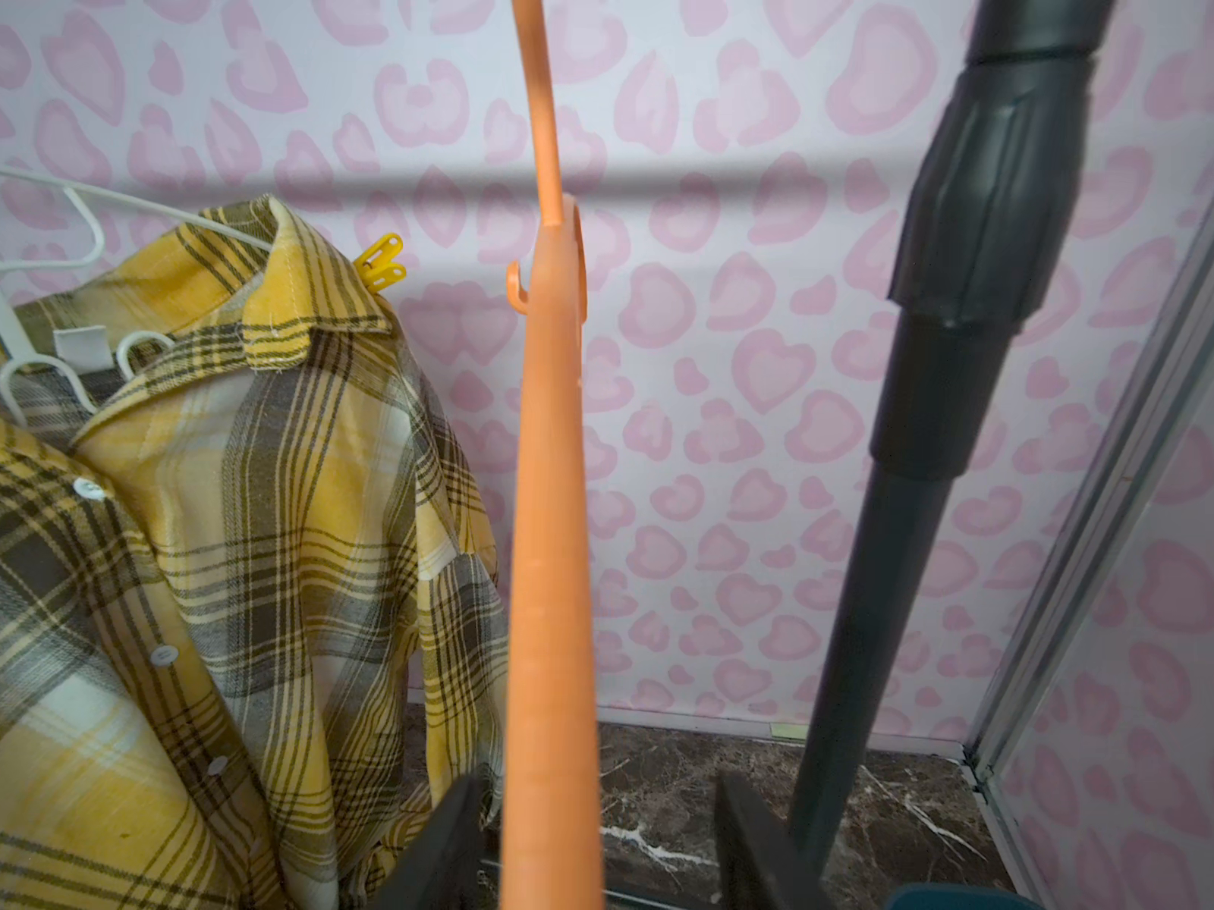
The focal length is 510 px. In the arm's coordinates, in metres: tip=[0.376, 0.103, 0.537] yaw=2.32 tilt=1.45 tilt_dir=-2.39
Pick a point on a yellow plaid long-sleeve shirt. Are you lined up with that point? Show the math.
Yellow plaid long-sleeve shirt: pixel (166, 579)
Where the gripper would land, going straight down: (596, 747)
Offset right in the picture ≈ -0.236 m
Offset up in the picture ≈ 0.140 m
Picture right, in the arm's axes = (cos(yaw), sin(yaw)) = (cos(2.32), sin(2.32)) = (-0.681, 0.732)
Picture up, in the arm's axes = (-sin(yaw), cos(yaw)) = (-0.732, -0.681)
Move = offset right × picture right + offset up × picture up = -0.236 × (-0.681, 0.732) + 0.140 × (-0.732, -0.681) = (0.058, -0.268) m
Target = tip + move = (0.376, 0.103) + (0.058, -0.268) = (0.434, -0.165) m
Length of the move = √(0.058² + (-0.268)²) = 0.274 m
Lined up (within 0.02 m)? 0.274 ≥ 0.02, so no
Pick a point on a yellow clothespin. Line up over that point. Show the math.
Yellow clothespin: pixel (378, 267)
Where the gripper would land, going straight down: (596, 747)
Offset right in the picture ≈ -0.128 m
Offset up in the picture ≈ 0.259 m
Picture right, in the arm's axes = (cos(yaw), sin(yaw)) = (cos(2.32), sin(2.32)) = (-0.681, 0.732)
Picture up, in the arm's axes = (-sin(yaw), cos(yaw)) = (-0.732, -0.681)
Move = offset right × picture right + offset up × picture up = -0.128 × (-0.681, 0.732) + 0.259 × (-0.732, -0.681) = (-0.102, -0.270) m
Target = tip + move = (0.376, 0.103) + (-0.102, -0.270) = (0.274, -0.167) m
Length of the move = √((-0.102)² + (-0.270)²) = 0.289 m
Lined up to begin with (within 0.02 m)? 0.289 ≥ 0.02, so no
